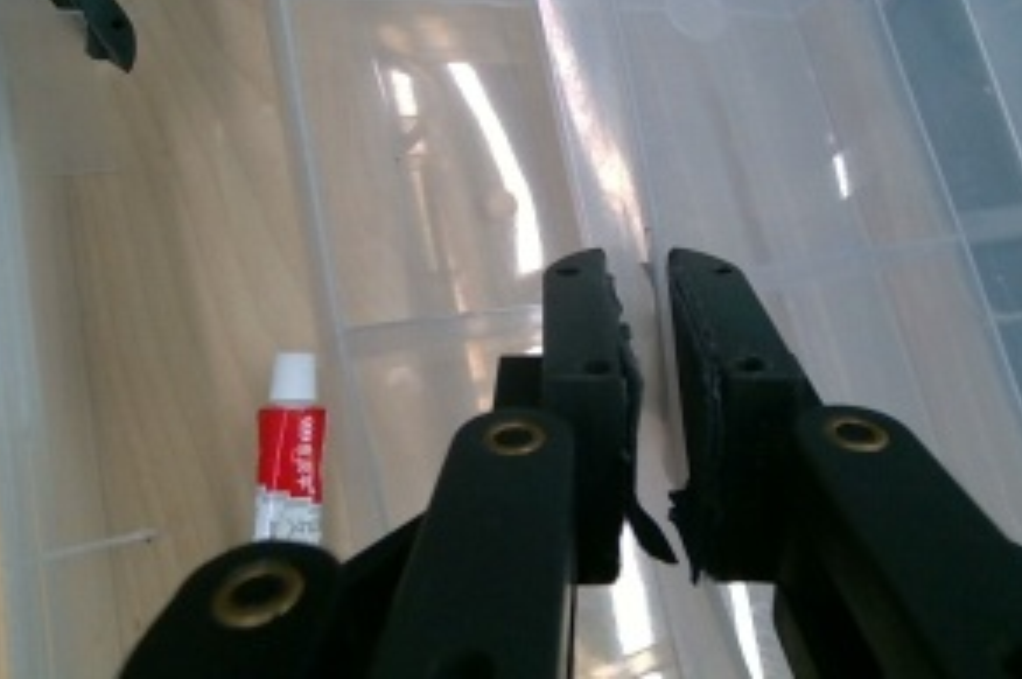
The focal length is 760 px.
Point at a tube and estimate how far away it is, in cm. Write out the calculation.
Pixel: (288, 453)
Edge pixels: (259, 446), (322, 448)
Apparent size = √((322 − 259)² + (448 − 446)²) = 63 px
Physical size ≈ 1.9 cm
Distance = focal length × physical size / apparent size = 760 × 1.9 / 63 = 22.9 cm
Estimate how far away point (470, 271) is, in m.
0.301
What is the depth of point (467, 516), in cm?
6.3
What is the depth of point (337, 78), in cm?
30.3
